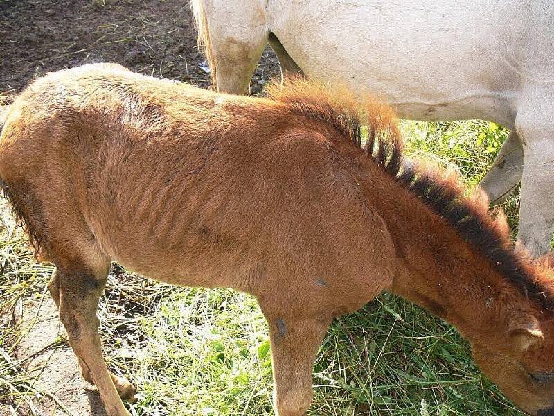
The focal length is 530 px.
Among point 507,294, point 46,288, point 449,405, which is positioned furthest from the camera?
point 46,288

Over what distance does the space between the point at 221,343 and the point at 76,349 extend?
0.83 m

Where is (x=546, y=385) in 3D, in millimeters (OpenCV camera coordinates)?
(1167, 765, 2283)

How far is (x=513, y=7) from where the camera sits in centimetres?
272

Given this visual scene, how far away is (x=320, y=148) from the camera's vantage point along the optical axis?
90.9 inches

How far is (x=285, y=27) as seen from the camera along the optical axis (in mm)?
3344

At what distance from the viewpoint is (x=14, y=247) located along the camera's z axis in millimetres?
3656

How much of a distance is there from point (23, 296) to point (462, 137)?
338cm

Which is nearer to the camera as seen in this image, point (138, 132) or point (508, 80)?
point (138, 132)

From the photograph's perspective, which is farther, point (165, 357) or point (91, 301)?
point (165, 357)

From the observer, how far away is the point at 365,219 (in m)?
2.25

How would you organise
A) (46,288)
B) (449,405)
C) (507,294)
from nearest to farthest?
(507,294) → (449,405) → (46,288)

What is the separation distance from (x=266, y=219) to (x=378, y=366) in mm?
1252

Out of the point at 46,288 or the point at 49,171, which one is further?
the point at 46,288

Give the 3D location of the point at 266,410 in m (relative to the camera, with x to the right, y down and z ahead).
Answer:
(-0.06, 1.09, 2.85)

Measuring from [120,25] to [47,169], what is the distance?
13.8 ft

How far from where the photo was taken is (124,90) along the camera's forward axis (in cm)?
236

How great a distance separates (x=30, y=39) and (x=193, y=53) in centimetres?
174

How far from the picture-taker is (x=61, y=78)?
7.89 ft

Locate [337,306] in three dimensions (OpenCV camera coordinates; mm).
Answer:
(268, 433, 2330)

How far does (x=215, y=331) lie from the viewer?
3.21 metres

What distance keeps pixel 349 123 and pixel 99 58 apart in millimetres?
3794

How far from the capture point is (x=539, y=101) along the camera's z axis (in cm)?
266
